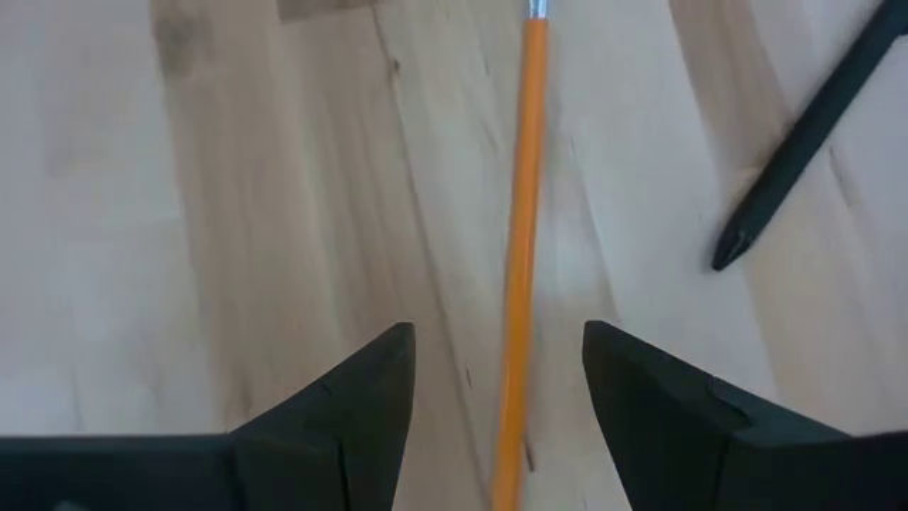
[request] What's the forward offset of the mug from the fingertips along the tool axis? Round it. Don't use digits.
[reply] not in frame
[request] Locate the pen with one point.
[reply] (813, 121)
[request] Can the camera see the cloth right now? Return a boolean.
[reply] false
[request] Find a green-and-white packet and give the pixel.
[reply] not found
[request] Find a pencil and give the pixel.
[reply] (521, 256)
